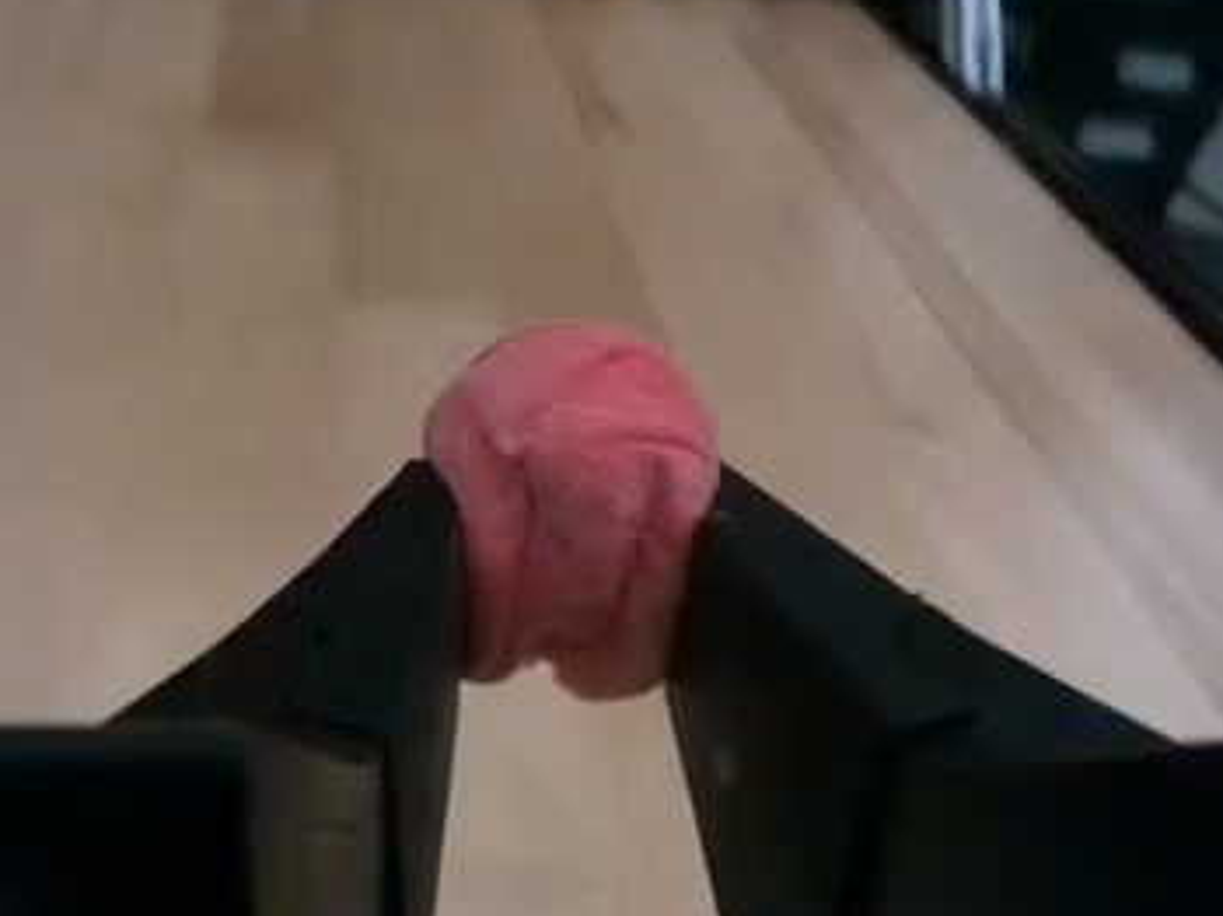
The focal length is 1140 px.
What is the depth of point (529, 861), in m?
0.196
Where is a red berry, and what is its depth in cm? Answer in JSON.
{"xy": [571, 505], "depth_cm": 8.9}
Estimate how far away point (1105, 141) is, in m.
0.644
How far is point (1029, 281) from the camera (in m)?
0.383
